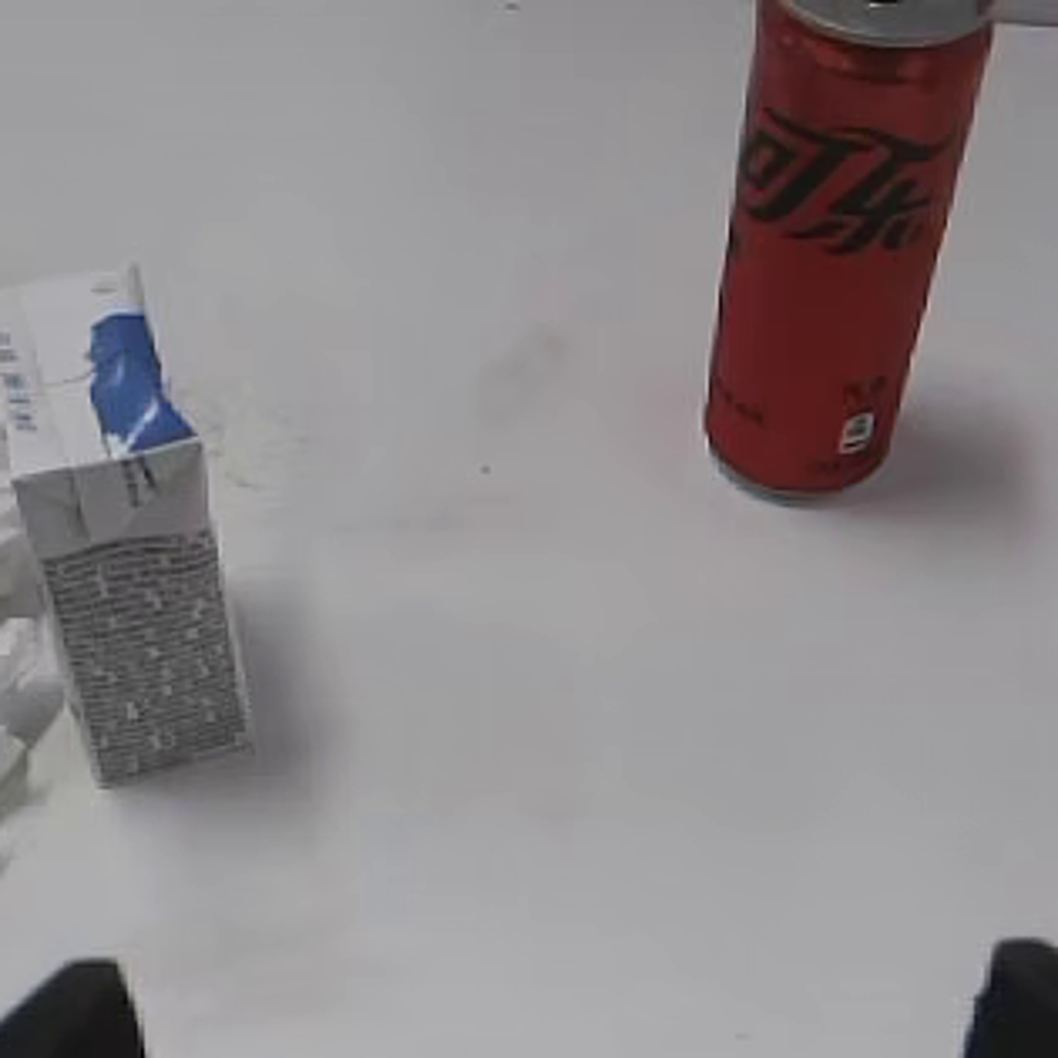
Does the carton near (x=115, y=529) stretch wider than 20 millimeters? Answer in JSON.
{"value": true}
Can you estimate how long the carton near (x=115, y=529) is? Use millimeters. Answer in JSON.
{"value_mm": 115}
